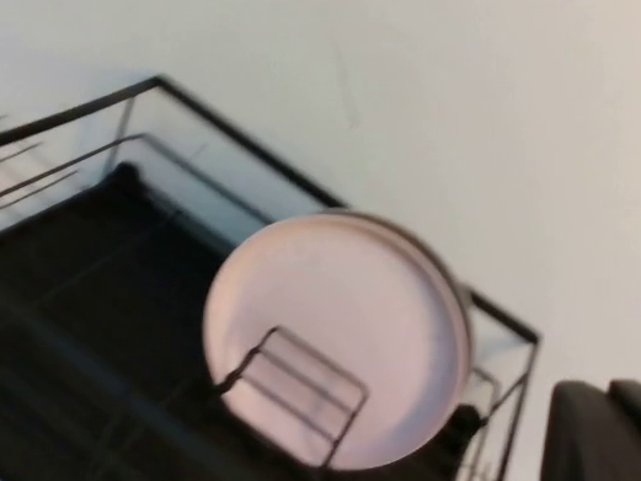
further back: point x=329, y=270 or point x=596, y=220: Point x=596, y=220.
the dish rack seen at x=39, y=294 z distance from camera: 559 millimeters.
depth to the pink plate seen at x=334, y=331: 507 millimeters.
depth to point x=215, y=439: 531 millimeters.
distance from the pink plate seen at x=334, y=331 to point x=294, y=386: 54 millimeters.
